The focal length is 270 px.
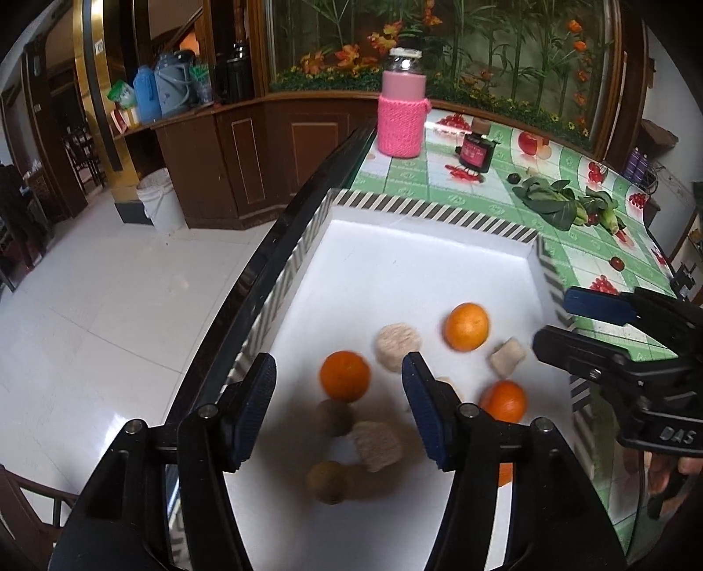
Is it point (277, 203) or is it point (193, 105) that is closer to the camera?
point (193, 105)

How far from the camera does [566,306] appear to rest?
0.135 metres

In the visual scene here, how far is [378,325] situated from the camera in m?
0.194

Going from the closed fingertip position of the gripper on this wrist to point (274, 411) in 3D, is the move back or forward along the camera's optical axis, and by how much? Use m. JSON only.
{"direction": "forward", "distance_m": 0.021}

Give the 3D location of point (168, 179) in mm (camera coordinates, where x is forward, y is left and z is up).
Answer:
(1342, 1051, 673)

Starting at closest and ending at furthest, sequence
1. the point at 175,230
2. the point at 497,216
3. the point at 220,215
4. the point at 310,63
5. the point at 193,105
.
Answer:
the point at 497,216 < the point at 310,63 < the point at 193,105 < the point at 220,215 < the point at 175,230

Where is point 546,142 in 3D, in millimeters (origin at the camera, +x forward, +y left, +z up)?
(400, -459, 320)

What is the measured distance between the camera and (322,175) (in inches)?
13.99

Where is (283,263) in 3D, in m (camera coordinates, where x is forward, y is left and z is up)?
(0.188, 0.039, 0.017)

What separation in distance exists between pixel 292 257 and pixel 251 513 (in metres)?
0.172

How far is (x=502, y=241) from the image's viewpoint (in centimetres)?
23.7

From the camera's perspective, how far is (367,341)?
0.185m

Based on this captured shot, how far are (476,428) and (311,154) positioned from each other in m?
1.395

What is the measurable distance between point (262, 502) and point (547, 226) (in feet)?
1.429

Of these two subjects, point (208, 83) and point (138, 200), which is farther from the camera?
point (138, 200)

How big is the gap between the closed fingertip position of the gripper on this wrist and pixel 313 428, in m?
0.052

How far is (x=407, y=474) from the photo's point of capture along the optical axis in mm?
125

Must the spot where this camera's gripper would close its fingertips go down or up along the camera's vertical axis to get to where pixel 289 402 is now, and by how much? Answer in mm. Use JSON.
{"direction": "down", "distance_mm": 36}

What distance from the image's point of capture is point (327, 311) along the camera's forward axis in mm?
202

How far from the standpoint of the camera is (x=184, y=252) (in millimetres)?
1394

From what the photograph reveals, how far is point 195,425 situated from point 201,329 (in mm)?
1151

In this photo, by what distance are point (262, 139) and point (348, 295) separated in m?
1.311

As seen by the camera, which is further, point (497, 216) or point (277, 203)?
point (277, 203)

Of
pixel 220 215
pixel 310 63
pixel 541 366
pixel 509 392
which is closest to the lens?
pixel 509 392

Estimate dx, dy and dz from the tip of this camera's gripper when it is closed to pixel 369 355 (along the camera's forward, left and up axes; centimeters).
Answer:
(4.8, -2.1, -1.0)

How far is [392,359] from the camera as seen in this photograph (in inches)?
6.30

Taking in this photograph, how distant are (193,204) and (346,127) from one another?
0.975 m
